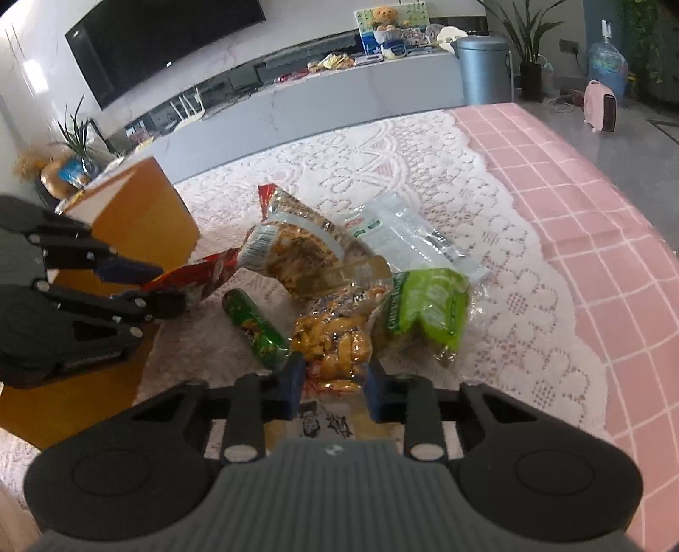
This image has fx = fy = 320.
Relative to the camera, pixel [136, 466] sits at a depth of 4.6 centimetres.
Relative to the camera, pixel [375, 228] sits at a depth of 25.8 centimetres.
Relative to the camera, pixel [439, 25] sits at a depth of 118.8 centimetres.
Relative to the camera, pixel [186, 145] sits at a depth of 154.3 centimetres.
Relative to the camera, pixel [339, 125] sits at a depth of 150.7 centimetres.
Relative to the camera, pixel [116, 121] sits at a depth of 157.6 centimetres.
